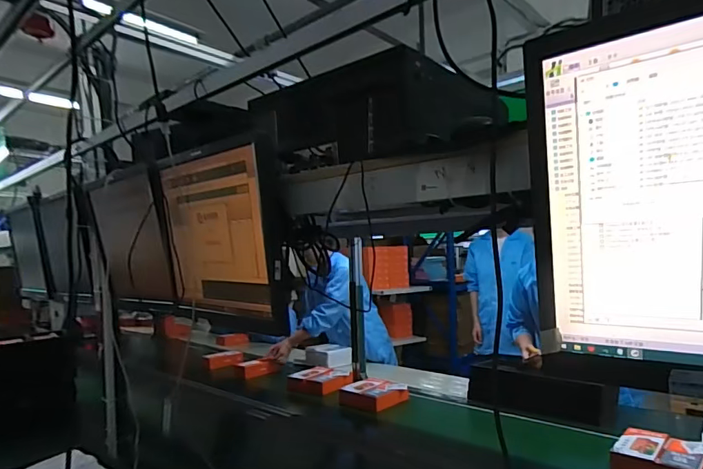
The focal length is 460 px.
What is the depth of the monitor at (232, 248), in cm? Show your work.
Opposite edges: (248, 140), (277, 335)
Real size ≈ 35.8 cm
Apparent size = √((277 − 248)² + (335 − 140)²) = 197 px
Depth = focal length × real size / apparent size = 460 × 35.8 / 197 = 83.6 cm
